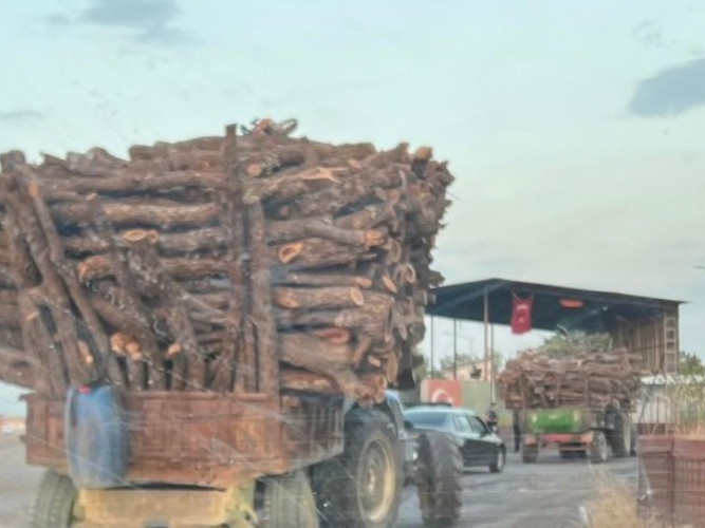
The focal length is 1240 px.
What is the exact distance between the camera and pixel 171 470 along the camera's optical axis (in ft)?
32.0

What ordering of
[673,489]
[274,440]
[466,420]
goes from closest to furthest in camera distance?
[274,440] < [673,489] < [466,420]

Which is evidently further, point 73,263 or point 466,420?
point 466,420

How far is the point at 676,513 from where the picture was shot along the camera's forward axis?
11332mm

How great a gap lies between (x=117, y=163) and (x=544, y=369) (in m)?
24.8

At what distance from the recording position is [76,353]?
32.2 feet

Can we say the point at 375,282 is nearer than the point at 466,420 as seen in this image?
Yes

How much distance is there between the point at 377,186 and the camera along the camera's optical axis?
9.95m

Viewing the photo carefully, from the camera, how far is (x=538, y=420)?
3166 cm

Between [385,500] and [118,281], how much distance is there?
3.77 m

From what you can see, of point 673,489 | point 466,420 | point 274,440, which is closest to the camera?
point 274,440

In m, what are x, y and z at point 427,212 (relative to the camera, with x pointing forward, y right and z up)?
(10.75, 0.65, 0.44)

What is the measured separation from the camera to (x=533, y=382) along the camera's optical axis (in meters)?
33.6

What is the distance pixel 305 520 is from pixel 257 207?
2.57 metres

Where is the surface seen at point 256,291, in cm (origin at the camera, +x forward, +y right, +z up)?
(963, -75, -22)

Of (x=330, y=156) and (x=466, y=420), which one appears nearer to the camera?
(x=330, y=156)

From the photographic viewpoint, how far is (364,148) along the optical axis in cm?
1048

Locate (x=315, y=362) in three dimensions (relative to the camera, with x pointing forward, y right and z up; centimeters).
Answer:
(963, -29, -77)

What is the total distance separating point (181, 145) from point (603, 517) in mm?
5477

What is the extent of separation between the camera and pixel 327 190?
981 centimetres

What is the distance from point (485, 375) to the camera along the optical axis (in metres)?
45.8

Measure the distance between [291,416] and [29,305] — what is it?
7.39 ft

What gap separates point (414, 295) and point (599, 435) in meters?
21.3
